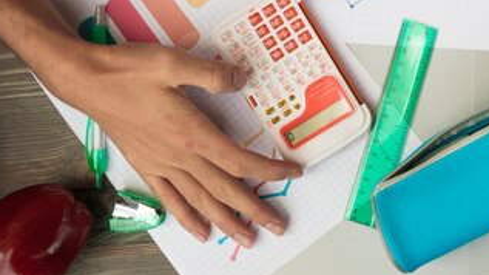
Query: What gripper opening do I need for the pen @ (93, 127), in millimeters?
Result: 11 mm
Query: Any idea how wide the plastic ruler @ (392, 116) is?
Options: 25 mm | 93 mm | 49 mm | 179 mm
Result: 25 mm
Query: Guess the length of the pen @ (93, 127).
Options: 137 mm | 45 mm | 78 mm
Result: 137 mm
